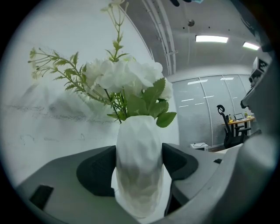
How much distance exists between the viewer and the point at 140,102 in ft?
0.28

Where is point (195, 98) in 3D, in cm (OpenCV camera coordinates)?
(205.2, -51.6, 199.4)

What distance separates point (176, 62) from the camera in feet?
6.44

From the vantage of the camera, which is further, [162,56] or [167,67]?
[167,67]

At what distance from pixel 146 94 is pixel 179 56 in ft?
9.24

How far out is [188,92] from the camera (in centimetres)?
216.3

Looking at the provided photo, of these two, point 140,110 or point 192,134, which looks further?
point 192,134

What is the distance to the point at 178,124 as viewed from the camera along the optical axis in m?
2.25

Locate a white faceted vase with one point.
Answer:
(139, 170)

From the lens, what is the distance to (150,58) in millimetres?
1107

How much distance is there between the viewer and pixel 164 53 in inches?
63.36

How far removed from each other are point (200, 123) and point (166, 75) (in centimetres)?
241.5

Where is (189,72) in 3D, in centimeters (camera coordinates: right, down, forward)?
(200.0, -161.5, 206.6)

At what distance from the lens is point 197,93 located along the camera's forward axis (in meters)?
1.96

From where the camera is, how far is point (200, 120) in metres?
1.86

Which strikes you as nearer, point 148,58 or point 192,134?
point 148,58

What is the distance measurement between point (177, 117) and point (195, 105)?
0.81 meters
